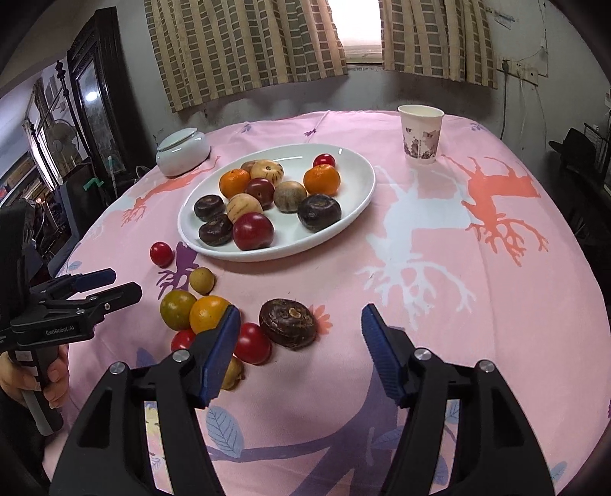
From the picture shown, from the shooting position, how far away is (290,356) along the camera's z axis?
163mm

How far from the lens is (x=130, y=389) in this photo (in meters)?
0.05

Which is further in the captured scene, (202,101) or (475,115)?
(202,101)

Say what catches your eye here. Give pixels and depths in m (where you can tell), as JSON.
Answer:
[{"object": "greenish-yellow tomato", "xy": [178, 308], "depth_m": 0.175}, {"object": "lone red tomato", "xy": [161, 254], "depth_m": 0.252}, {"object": "white plate", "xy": [359, 198]}, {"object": "small tan fruit", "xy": [201, 281], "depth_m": 0.208}, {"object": "dark brown water chestnut", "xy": [288, 323]}, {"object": "tabletop", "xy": [497, 305], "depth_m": 0.141}]

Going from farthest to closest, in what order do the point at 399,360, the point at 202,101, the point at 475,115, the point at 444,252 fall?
the point at 202,101
the point at 475,115
the point at 444,252
the point at 399,360

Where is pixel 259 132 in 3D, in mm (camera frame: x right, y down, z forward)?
(-106, -288, 526)

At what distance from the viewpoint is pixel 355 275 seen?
0.667ft

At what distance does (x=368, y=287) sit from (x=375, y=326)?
93mm

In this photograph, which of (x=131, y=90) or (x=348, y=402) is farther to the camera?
(x=131, y=90)

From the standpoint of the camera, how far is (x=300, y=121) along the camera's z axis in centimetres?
52.6

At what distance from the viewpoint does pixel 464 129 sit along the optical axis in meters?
0.38

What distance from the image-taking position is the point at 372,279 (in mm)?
196

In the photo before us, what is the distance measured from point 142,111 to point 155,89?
217 millimetres

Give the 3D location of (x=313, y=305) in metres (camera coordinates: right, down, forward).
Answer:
(0.009, 0.047, 0.190)

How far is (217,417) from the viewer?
13.3 cm

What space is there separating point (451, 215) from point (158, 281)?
1.151ft

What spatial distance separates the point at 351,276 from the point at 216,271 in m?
0.14

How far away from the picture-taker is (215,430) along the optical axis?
4.94 inches
